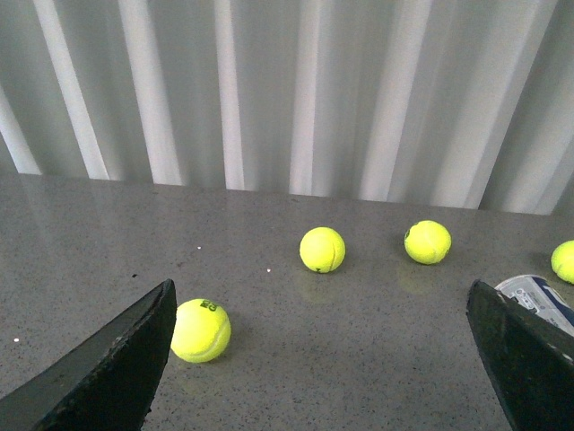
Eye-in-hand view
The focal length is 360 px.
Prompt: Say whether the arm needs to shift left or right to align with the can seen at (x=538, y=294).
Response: right

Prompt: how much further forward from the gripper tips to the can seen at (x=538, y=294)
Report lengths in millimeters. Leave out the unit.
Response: 224

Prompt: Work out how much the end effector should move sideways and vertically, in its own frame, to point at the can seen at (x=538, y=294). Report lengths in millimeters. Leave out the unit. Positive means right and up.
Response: (273, -199)

